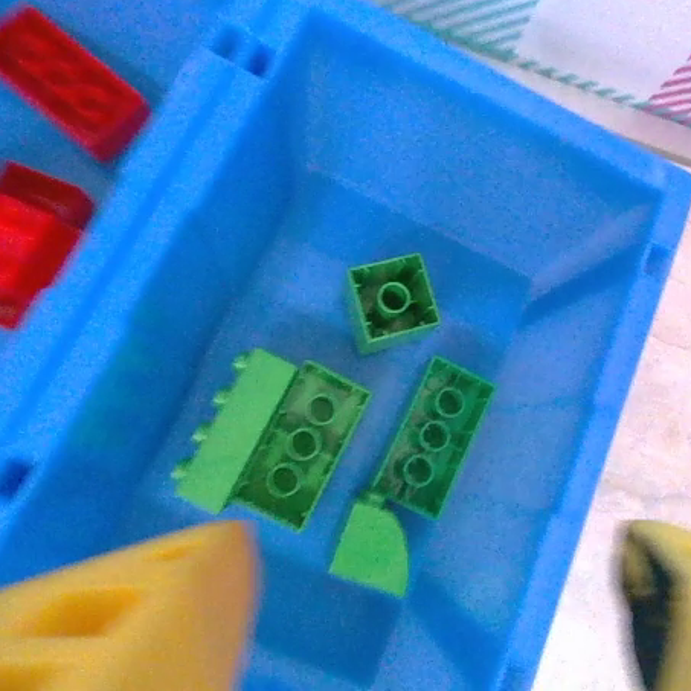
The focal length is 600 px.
Question: Which ways, and how much each, should the gripper shift so its fingertips land on the blue bin at x=353, y=142 in inches?
Answer: left 1.3; up 1.2; forward 7.4

Question: How far is the green lego at x=391, y=295 from my fingertips in inches? Digits only.
Answer: 6.5

Question: whats the distance to the green brick at x=427, y=453 from the gripper fingers
[inches] Digits only.
Answer: 6.8

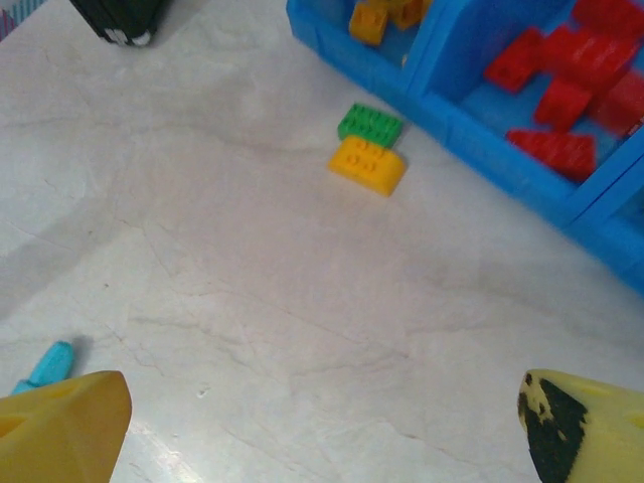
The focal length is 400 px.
Question: Which ways, and how much each, should the gripper shift so its fingertips land on the bright blue three-compartment plastic bin at x=426, y=67 in inches?
Answer: right 3.0; up 2.4; forward 9.6

Question: How far is the green brick at x=376, y=126 from my fingertips in inches? Digits only.
Answer: 11.6

Question: whats the distance to the yellow brick at x=374, y=166 from the gripper fingers
[inches] Digits only.
Answer: 10.4

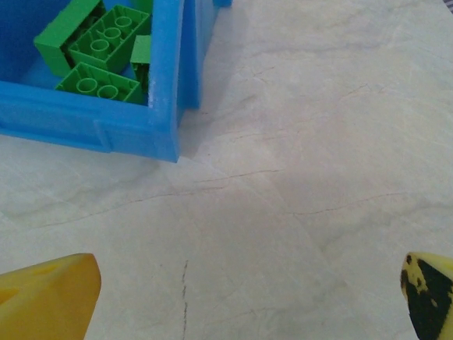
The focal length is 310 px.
Question: Which ways, and how much each, should the gripper shift so its fingertips land on the blue bin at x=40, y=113 in inches?
Answer: left 4.4; up 0.8; forward 3.4

Question: How far is the green brick at x=86, y=8 from my fingertips in inches? Digits only.
Answer: 9.2

